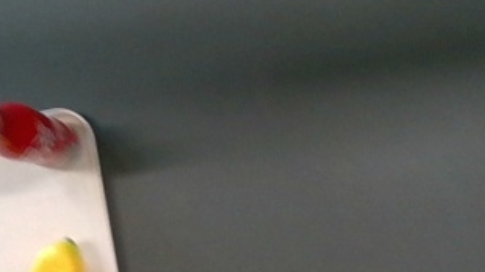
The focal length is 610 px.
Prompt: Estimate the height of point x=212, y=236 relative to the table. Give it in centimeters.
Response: approx. 0.0 centimeters

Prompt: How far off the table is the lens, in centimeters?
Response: approx. 65.7 centimeters

